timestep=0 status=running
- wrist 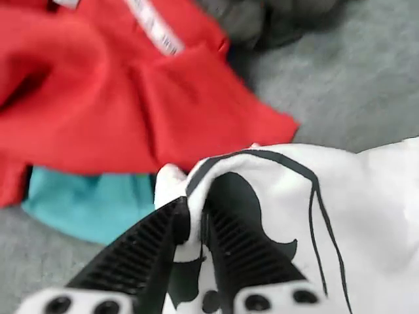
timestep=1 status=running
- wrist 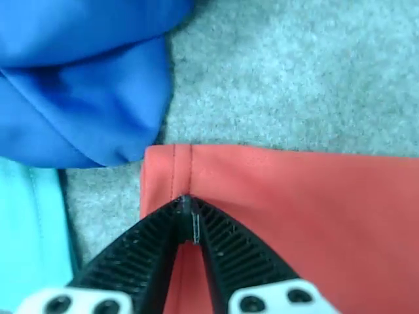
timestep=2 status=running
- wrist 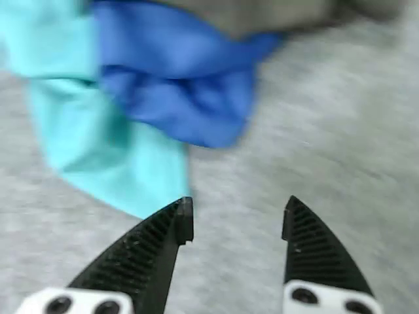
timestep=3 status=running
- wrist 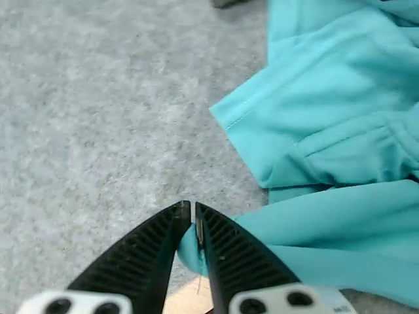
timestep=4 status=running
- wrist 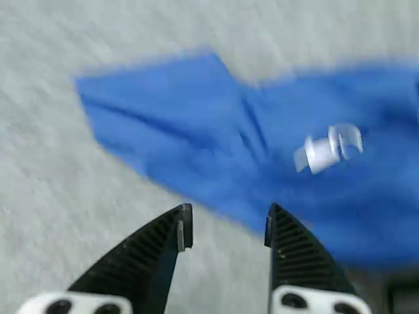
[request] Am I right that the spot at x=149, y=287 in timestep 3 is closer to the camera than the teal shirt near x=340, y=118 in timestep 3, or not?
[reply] Yep
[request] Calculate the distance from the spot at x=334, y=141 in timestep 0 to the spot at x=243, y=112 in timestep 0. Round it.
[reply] 7 cm
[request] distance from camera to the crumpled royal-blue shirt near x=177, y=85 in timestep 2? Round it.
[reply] 18 cm
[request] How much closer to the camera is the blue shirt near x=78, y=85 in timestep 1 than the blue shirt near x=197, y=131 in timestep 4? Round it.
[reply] 9 cm
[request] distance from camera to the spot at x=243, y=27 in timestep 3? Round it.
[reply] 18 cm
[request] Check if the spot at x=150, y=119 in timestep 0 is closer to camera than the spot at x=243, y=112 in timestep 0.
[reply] Yep
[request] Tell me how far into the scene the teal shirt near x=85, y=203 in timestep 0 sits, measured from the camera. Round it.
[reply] 21 cm
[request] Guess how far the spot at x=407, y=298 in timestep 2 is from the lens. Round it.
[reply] 20 cm
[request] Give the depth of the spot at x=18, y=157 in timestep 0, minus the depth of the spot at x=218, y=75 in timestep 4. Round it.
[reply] -3 cm
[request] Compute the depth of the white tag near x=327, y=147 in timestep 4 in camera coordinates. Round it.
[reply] 22 cm
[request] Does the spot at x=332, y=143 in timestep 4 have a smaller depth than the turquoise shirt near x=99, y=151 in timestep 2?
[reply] Nope
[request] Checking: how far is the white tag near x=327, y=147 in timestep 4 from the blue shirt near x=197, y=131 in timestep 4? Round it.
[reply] 9 cm
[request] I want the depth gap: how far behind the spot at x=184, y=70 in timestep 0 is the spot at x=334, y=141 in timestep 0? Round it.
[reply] 3 cm
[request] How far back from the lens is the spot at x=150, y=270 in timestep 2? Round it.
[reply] 9 cm
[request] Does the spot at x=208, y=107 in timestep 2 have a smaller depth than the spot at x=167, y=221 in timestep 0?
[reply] Nope
